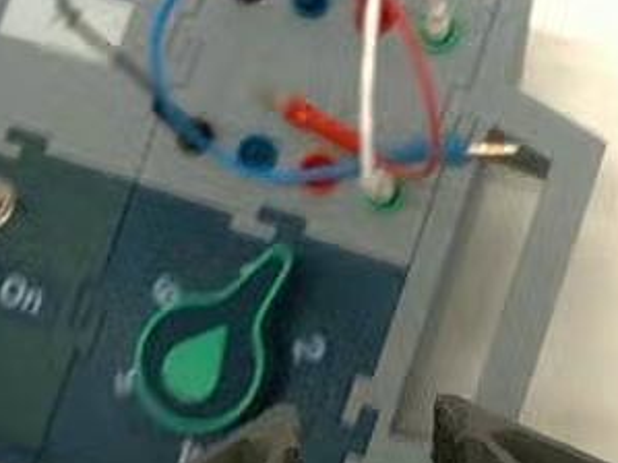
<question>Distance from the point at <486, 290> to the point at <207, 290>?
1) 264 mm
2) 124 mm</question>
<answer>2) 124 mm</answer>
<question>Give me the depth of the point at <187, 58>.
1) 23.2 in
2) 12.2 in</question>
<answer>2) 12.2 in</answer>
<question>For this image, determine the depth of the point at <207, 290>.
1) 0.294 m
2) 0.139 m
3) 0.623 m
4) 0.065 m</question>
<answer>1) 0.294 m</answer>
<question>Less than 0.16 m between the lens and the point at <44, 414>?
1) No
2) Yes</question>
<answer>1) No</answer>
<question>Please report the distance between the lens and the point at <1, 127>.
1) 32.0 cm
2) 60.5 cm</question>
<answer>1) 32.0 cm</answer>
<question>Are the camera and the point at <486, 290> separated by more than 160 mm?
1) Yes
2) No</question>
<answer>1) Yes</answer>
